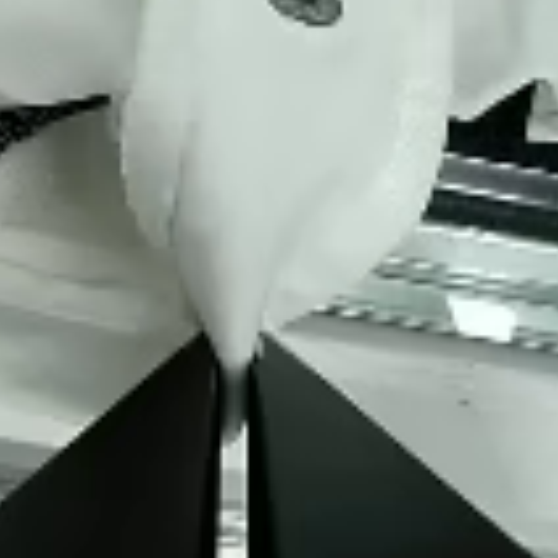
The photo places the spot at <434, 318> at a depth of 42.3 centimeters.
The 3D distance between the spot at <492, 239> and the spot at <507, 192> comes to 1.8 centimeters.
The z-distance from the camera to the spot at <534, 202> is 40.6 centimeters.
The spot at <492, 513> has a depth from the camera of 45.7 centimeters.
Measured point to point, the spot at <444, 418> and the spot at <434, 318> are 4.0 centimeters apart.
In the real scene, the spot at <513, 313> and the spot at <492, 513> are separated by 8.2 centimeters, point to point.
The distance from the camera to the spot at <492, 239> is 41.1 centimeters.
